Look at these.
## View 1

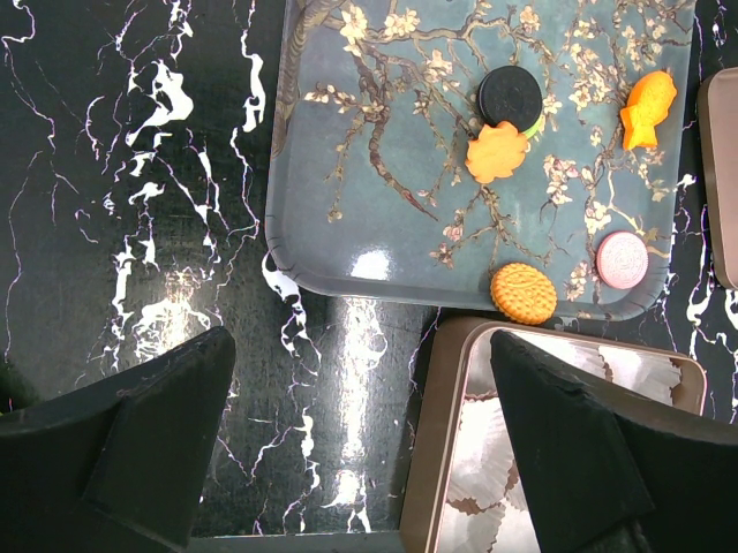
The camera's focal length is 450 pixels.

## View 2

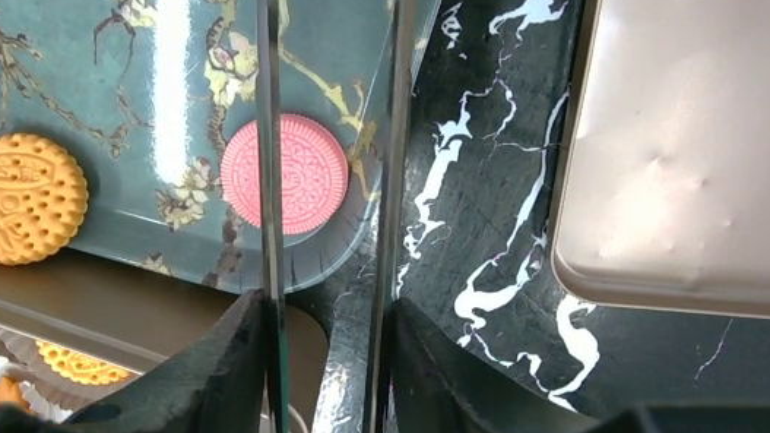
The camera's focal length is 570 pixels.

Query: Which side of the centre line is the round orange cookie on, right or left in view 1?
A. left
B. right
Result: B
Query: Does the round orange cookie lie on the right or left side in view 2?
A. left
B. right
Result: A
